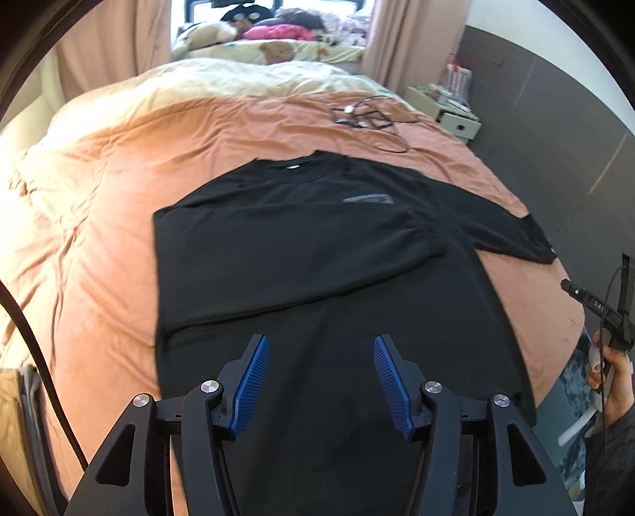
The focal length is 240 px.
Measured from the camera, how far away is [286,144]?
0.544m

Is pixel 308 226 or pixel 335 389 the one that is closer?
pixel 335 389

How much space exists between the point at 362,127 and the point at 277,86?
0.381 meters

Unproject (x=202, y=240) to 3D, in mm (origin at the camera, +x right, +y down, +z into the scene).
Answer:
(-189, -55, 363)

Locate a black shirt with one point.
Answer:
(317, 278)

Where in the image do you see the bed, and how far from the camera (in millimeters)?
(118, 198), 414 millimeters

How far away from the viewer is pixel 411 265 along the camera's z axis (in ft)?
1.227

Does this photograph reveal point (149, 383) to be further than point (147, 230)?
No

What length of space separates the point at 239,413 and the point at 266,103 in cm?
85.9

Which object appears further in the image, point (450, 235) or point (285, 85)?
point (285, 85)

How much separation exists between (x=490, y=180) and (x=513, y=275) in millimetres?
404

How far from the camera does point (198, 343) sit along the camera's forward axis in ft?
0.914

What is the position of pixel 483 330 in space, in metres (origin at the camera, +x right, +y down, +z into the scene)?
(0.271, 0.092, 0.327)

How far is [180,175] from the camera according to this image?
1.528 ft

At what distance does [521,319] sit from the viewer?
0.344 m

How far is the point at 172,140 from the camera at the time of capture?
0.533 m

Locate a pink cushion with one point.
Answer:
(277, 31)

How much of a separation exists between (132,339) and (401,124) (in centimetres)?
95.6

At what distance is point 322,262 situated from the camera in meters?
0.358

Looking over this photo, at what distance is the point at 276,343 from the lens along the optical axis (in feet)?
0.955
